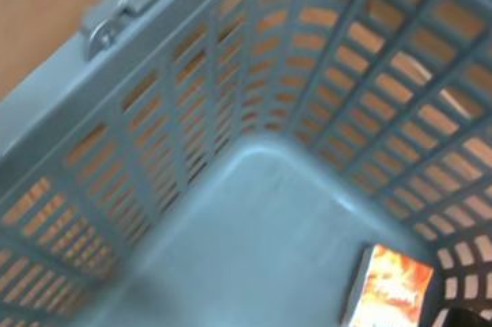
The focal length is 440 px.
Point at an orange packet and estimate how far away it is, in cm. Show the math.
Pixel: (386, 297)
Edges: (355, 285), (421, 308)
Span in the image = sqrt((421 - 355)^2 + (308 - 285)^2) = 70 px
Physical span: about 5.6 cm
Depth = focal length * physical span / span in the image = 440 * 5.6 / 70 = 35.2 cm
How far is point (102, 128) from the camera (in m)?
0.206
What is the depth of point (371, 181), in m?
0.382
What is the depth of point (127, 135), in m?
0.232
